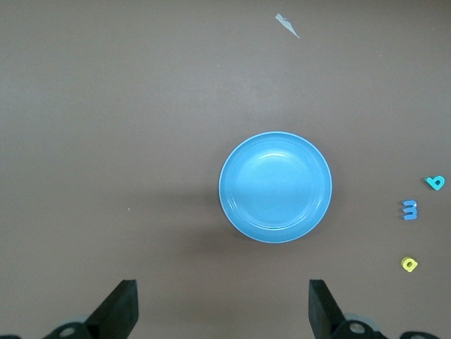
How far sideways, vertically and forward or back is the blue plate at pixel (275, 186) from the tool tip? Measure in metres. Digits only. Count right and down and forward as positive. [+0.069, -0.011, +0.365]
